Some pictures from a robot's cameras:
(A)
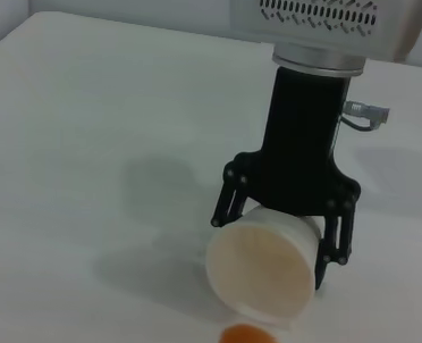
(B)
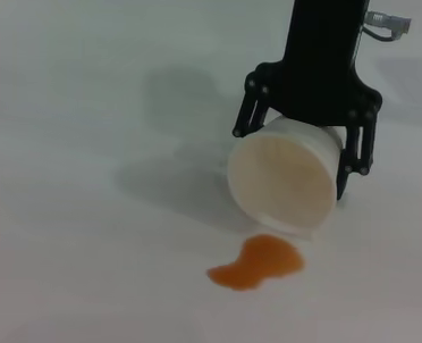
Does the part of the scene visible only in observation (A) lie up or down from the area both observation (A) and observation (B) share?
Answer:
Up.
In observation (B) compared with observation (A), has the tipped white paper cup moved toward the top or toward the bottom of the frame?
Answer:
Toward the top.
